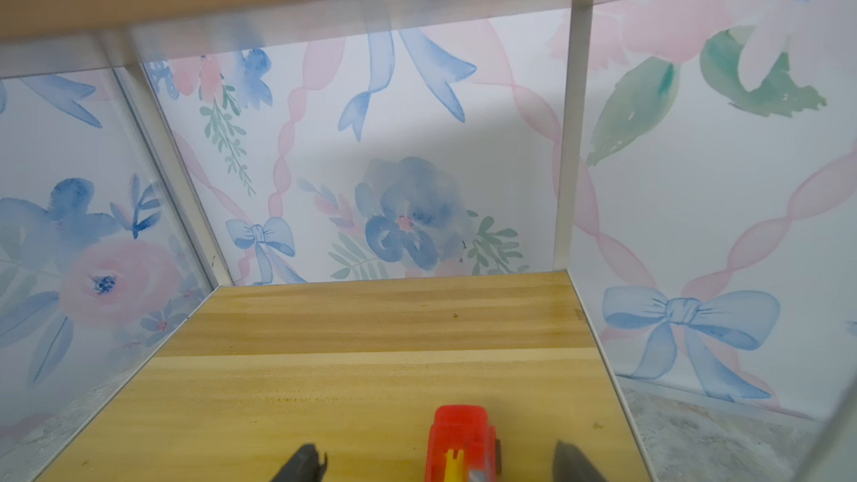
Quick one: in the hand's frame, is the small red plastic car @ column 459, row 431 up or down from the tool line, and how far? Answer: In the gripper's frame, the vertical correction needed to align with the small red plastic car @ column 459, row 431 is 38 millimetres down.
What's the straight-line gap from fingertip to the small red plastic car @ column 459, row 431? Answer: Around 56 millimetres to the small red plastic car @ column 459, row 431.
